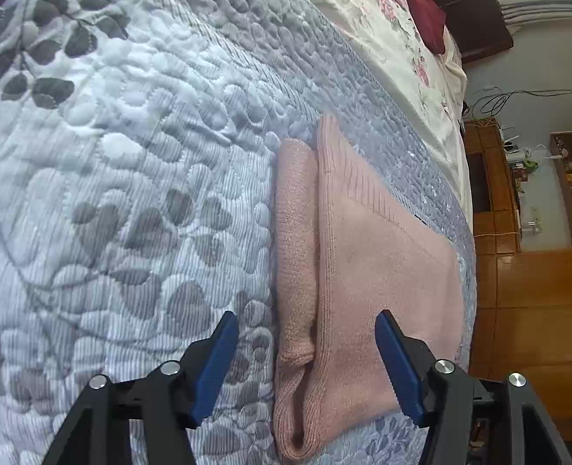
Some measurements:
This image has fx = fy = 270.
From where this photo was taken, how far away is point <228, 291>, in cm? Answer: ~14.1 cm
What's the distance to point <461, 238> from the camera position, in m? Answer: ~0.601 m
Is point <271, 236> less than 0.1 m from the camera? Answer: no
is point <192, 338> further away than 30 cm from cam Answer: no
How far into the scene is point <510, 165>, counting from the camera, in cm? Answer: ~153.9 cm
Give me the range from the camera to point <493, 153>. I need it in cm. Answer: ~157.1 cm
